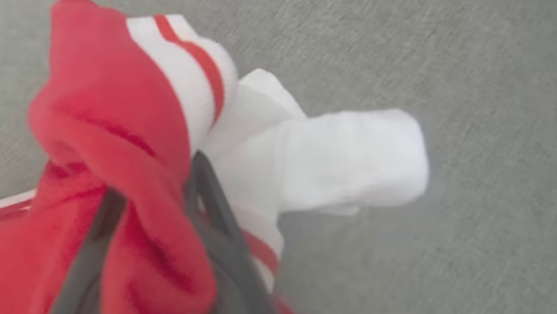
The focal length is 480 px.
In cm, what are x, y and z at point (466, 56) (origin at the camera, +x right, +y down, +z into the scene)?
(9.2, -5.1, 25.8)

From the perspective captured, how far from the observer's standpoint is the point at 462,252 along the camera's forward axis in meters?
0.230

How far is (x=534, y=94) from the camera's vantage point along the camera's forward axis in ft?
0.836

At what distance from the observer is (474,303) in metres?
0.225

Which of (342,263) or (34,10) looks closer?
(342,263)

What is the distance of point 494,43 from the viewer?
26.1 cm

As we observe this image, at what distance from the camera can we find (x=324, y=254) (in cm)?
22.5

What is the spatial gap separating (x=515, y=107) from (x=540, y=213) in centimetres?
5.0

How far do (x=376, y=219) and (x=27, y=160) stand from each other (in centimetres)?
17.8

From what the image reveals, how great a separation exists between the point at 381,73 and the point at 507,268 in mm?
104

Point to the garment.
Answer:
[136, 95]

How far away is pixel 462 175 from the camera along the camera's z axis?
0.240 m

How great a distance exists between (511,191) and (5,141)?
0.254 meters

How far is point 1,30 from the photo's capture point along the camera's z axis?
26.8cm

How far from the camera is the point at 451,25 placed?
0.865 feet

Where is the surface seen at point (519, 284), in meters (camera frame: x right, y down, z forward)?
(0.101, 0.054, 0.229)
